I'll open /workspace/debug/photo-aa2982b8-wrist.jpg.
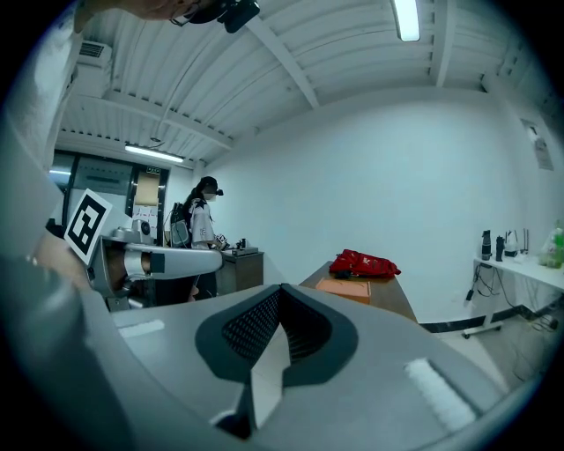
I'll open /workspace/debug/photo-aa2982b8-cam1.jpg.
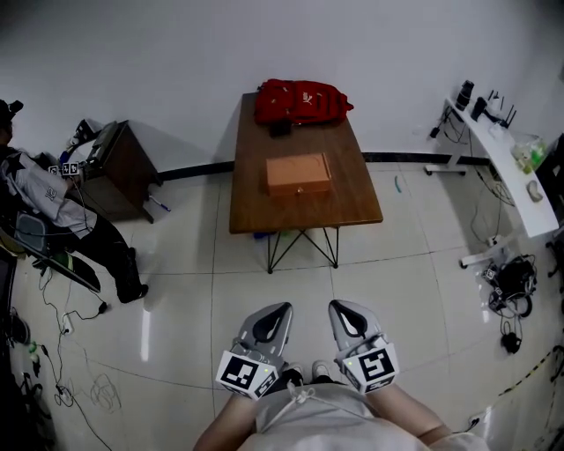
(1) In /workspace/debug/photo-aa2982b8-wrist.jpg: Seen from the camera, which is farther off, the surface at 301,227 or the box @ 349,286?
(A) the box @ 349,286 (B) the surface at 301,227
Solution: (B)
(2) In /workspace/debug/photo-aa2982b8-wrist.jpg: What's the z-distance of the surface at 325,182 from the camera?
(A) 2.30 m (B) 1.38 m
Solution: (B)
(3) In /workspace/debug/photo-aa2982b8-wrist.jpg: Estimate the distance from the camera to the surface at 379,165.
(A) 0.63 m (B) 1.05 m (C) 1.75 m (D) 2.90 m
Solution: (B)
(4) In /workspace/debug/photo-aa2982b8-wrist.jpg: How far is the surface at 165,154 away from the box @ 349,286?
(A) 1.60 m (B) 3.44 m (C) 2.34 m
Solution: (B)
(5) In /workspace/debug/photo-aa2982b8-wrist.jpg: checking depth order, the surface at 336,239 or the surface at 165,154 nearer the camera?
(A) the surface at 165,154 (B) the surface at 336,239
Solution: (B)
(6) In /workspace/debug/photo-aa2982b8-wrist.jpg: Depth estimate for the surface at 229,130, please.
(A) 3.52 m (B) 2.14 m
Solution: (B)
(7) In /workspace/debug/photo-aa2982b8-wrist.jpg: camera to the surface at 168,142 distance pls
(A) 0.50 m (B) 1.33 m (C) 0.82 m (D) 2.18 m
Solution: (D)
